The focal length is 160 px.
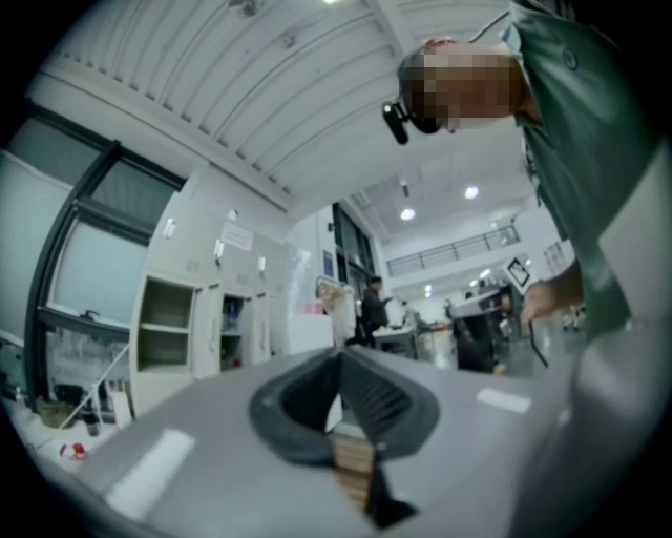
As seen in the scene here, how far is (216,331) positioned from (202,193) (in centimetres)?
134.9

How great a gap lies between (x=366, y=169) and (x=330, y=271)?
1.666 meters

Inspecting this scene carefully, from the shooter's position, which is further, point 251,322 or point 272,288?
point 272,288

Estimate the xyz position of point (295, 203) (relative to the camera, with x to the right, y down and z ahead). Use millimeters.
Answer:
(-566, -894, 2004)

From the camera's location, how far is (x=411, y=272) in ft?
21.324

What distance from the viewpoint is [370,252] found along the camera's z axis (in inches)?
253.50

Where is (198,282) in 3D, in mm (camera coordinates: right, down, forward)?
(-702, 64, 651)

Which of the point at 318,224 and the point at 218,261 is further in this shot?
the point at 318,224

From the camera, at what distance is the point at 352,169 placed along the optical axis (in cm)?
167.4

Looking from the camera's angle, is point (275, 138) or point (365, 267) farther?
point (365, 267)

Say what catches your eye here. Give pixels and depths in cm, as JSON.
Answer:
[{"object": "lockers", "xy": [201, 327], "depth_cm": 53.8}]

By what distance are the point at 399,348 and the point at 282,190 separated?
243.2 cm

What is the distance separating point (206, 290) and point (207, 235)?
0.343 m

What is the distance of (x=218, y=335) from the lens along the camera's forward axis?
487 mm

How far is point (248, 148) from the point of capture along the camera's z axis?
132.8 cm

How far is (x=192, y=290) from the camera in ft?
2.149

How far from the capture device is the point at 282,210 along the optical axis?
6.718ft

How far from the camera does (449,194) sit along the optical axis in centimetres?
500.3
